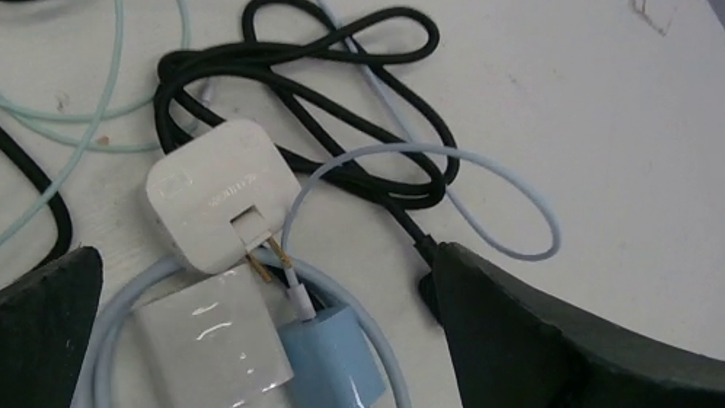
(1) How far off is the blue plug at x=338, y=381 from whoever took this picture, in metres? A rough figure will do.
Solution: 0.24
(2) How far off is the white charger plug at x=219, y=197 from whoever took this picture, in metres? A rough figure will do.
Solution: 0.25
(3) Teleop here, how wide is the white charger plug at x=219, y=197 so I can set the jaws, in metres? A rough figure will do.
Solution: 0.06
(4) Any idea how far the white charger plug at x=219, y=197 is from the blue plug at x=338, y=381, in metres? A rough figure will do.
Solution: 0.09
